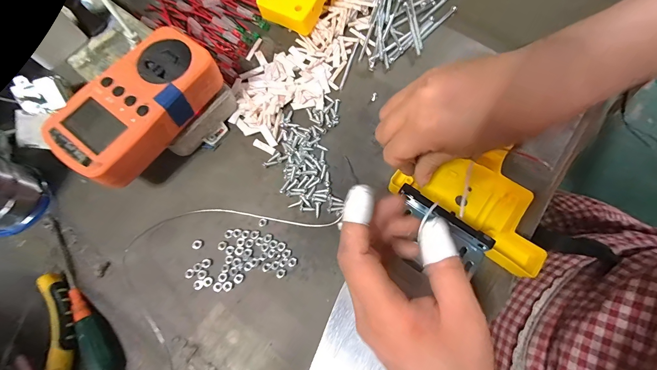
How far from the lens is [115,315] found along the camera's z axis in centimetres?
23.8

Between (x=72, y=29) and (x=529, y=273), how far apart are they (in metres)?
0.439

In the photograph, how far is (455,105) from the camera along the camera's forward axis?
18.1 centimetres

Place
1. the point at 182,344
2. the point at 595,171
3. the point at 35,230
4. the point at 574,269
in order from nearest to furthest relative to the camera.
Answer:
the point at 182,344, the point at 35,230, the point at 574,269, the point at 595,171

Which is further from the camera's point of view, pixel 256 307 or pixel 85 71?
pixel 85 71

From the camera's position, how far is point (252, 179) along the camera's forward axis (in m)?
0.274

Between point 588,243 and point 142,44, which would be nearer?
point 142,44

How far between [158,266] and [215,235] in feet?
0.169

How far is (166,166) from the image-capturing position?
0.278 metres

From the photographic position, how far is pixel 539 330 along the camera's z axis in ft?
0.860

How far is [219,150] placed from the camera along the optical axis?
0.284 metres

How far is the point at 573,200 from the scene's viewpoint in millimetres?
384

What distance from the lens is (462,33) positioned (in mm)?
325

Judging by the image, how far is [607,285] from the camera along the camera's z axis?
24.2cm

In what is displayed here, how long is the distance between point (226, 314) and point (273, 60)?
0.789 feet

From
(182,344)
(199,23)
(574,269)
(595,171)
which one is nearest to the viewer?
(182,344)

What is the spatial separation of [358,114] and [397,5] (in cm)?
14.6

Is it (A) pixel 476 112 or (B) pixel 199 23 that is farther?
(B) pixel 199 23

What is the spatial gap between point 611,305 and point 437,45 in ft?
0.883

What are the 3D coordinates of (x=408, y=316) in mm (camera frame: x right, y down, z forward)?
(41, 67, 154)

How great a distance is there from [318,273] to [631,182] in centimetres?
142.1

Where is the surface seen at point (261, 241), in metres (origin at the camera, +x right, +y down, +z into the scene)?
(-0.056, 0.048, 0.255)

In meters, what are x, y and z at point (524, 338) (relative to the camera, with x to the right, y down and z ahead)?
(0.174, 0.136, 0.270)
